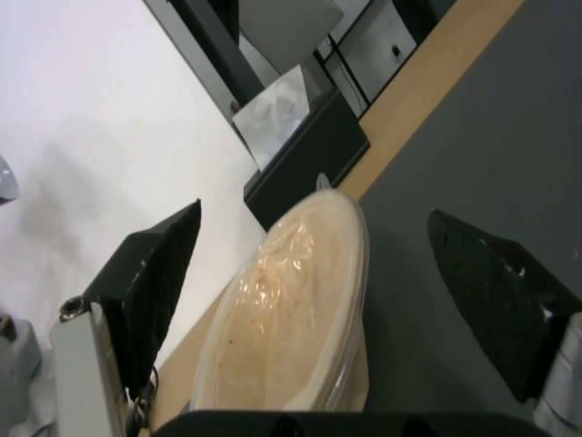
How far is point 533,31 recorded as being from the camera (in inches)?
12.13

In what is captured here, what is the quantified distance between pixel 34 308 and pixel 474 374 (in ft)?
2.595

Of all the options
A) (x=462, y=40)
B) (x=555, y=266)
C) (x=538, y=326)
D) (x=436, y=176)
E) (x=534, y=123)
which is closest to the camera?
(x=538, y=326)

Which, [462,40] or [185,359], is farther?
[185,359]

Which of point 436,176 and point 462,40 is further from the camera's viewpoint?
point 462,40

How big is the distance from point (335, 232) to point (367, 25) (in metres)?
2.909

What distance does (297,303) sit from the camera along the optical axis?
27.5cm

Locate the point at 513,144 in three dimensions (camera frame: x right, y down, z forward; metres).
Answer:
(0.175, -0.045, 0.230)

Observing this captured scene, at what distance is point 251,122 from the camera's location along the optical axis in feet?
1.583

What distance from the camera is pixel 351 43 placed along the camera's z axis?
2.741 metres

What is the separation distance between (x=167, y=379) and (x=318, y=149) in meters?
0.422

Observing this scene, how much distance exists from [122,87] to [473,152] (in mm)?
591

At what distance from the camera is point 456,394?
152 mm

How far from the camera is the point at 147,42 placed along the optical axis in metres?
0.557

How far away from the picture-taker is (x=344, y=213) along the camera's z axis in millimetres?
233

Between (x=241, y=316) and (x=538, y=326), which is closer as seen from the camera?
(x=538, y=326)

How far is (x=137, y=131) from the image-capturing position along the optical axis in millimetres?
582

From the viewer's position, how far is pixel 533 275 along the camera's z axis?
8.1cm

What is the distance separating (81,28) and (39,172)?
0.734 feet

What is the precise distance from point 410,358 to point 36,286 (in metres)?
0.738

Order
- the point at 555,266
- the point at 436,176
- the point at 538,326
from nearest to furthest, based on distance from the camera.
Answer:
the point at 538,326 < the point at 555,266 < the point at 436,176

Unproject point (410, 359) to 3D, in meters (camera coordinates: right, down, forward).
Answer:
(0.075, 0.064, 0.184)

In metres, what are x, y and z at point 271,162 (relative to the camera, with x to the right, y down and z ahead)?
(-0.029, -0.071, 0.474)
